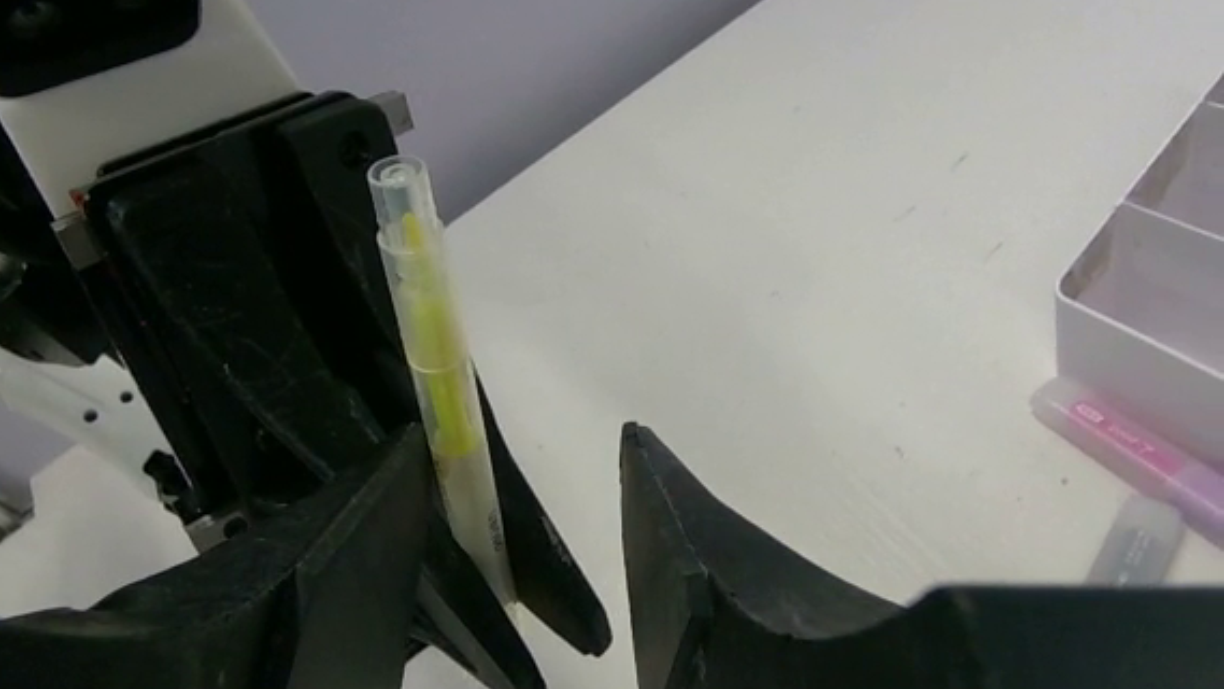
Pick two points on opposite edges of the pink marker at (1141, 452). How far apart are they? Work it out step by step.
Actual span ≈ 2.6 cm
Edges: (1123, 479), (1155, 433)
Span in the image = √((1155 - 1123)² + (479 - 433)²) = 56 px
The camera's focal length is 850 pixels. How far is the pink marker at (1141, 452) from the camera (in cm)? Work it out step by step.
Distance = focal length · actual span / span in the image = 850 · 2.6 / 56 = 39.5 cm
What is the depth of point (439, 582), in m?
0.158
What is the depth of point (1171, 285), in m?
0.391
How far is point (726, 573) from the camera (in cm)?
8.2
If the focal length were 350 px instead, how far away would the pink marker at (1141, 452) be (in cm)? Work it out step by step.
Distance = focal length · actual span / span in the image = 350 · 2.6 / 56 = 16.2 cm
